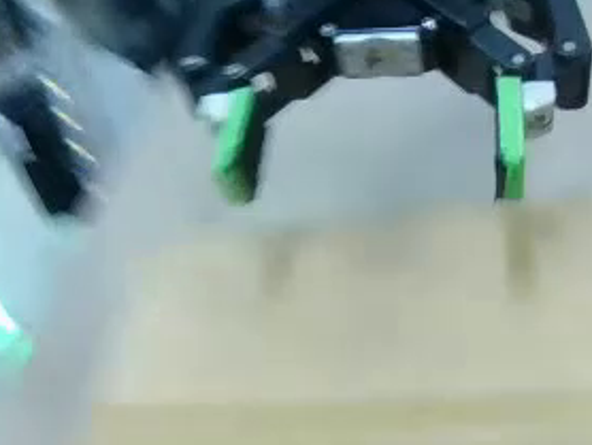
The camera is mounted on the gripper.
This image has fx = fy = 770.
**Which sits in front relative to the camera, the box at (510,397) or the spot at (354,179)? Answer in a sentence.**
The box at (510,397) is nearer the lens.

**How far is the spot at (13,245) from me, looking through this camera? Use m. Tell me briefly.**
0.701 m from the camera.

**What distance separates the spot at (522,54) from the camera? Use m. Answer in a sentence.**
Its depth is about 0.261 m.

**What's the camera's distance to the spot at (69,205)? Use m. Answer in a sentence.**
The camera is 2.053 m from the spot at (69,205).

